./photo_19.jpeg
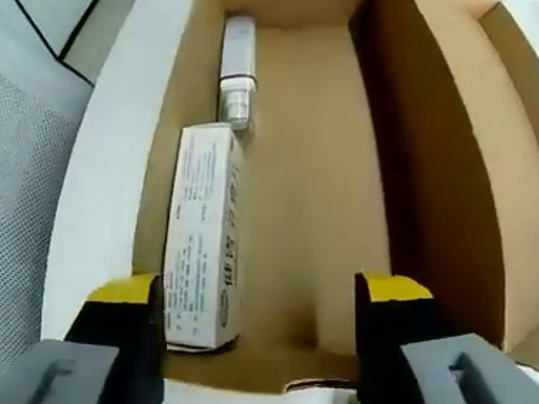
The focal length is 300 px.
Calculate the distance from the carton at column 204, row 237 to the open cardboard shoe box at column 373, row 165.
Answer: The distance is about 13.3 cm.
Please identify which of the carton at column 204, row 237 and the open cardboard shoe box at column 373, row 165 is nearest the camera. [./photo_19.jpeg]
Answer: The carton, it seems.
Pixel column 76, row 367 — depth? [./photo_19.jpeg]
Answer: I'd estimate 5.5 cm.
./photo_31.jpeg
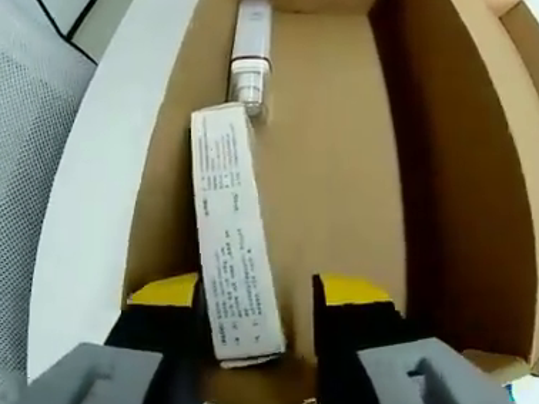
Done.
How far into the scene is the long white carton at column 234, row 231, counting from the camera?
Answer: It's 12.1 cm away.
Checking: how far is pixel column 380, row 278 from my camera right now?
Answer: The depth is 16.9 cm.
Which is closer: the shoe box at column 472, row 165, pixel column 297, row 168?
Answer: The shoe box at column 472, row 165.
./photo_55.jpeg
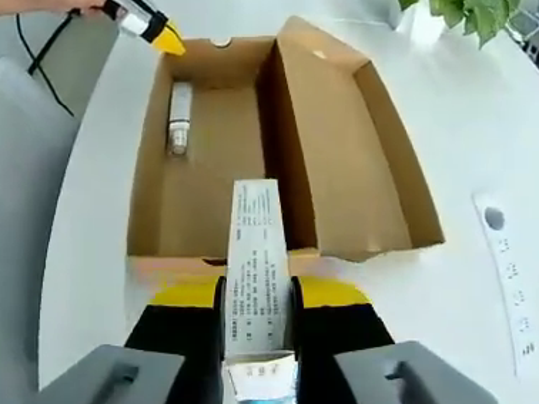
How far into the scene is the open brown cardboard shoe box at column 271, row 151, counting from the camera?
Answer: 37.5 cm.
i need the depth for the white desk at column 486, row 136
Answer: 42.8 cm, roughly.
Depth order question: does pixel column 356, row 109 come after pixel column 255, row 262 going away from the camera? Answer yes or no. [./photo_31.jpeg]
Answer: yes
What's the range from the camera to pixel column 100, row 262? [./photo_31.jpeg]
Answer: Somewhere near 18.5 cm.
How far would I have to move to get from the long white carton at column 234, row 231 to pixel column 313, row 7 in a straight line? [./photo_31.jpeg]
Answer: About 22.3 cm.
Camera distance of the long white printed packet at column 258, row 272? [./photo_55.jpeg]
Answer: That's 12.2 cm.
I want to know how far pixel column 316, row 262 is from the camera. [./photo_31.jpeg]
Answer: 17.6 cm.
